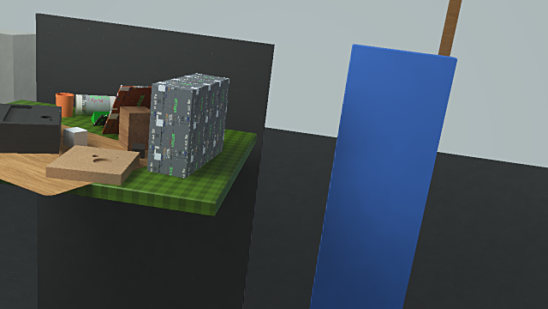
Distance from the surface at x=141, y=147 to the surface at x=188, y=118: 198 millimeters
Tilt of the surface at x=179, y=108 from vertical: 0 deg
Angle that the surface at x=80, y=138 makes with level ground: 90 deg
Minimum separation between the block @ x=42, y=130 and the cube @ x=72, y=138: 7 millimeters
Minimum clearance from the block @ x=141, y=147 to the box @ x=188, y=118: 43 millimeters
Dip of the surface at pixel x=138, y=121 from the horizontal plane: 90 deg
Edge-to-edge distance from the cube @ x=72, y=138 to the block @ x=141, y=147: 109 millimeters
